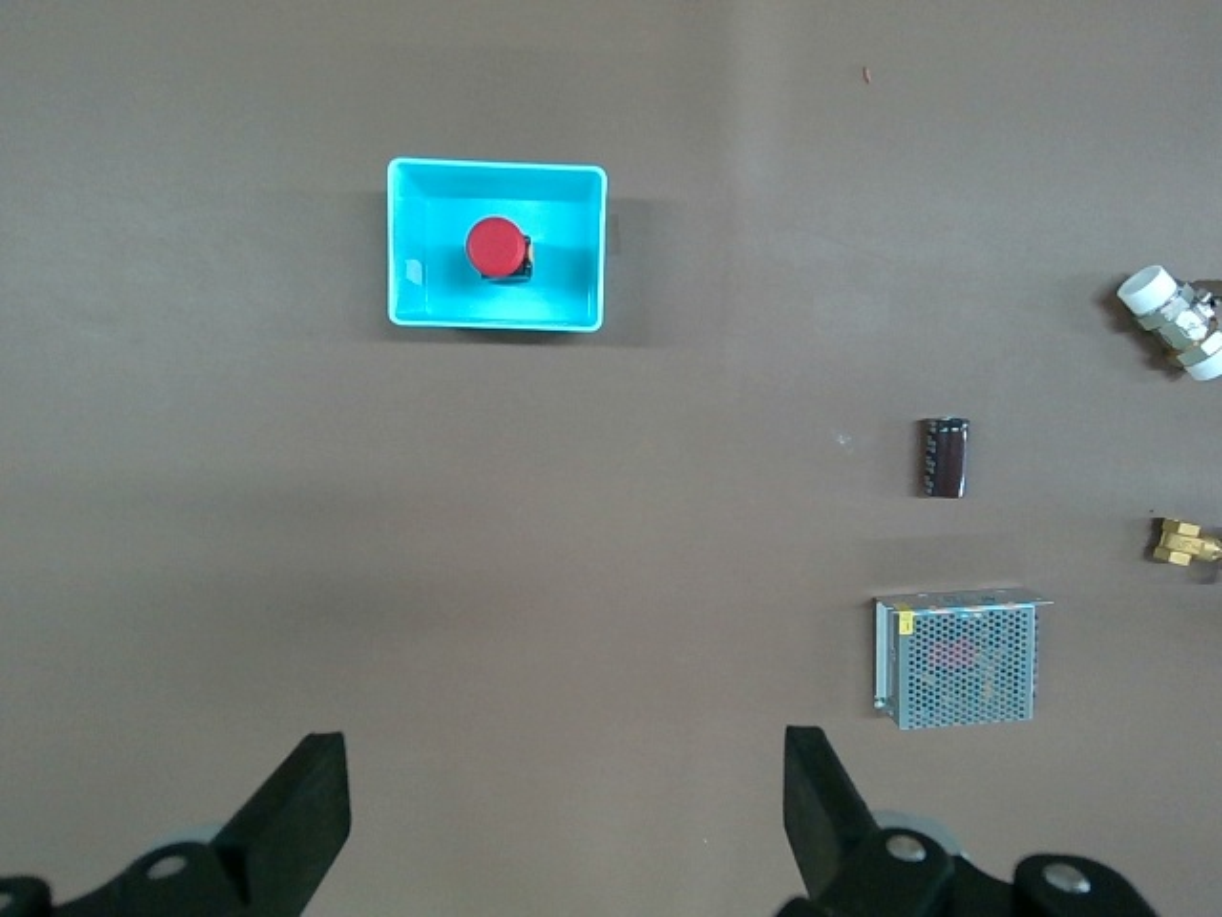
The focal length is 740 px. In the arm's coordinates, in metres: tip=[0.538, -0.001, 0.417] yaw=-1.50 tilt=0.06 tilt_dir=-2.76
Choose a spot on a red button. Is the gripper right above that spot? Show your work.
Red button: at (493, 239)
Where the gripper would land: (593, 467)
Gap right in the image ≈ -0.061 m
Gap up in the image ≈ 0.163 m
Image right, in the arm's axes = (cos(yaw), sin(yaw)) = (cos(-1.50), sin(-1.50)) = (0.071, -0.997)
Image up, in the arm's axes = (-sin(yaw), cos(yaw)) = (0.997, 0.071)
Move = gap right × image right + gap up × image up = -0.061 × (0.071, -0.997) + 0.163 × (0.997, 0.071) = (0.158, 0.072) m
New position = tip + move = (0.538, -0.001) + (0.158, 0.072) = (0.696, 0.071) m
Distance to move = √(0.158² + 0.072²) = 0.174 m
Lined up (within 0.02 m)? 0.174 ≥ 0.02, so no
